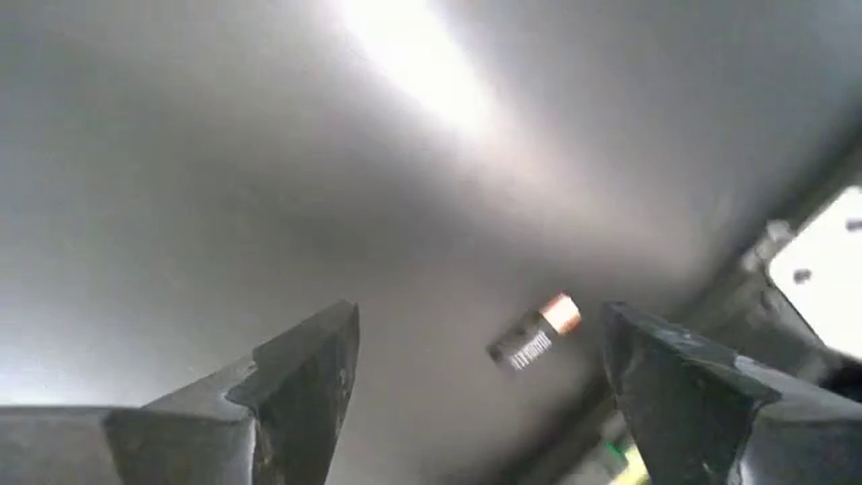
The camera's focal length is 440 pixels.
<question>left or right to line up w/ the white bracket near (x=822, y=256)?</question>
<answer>Right.</answer>
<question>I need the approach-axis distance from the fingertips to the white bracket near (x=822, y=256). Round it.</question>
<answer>Around 8 cm.</answer>
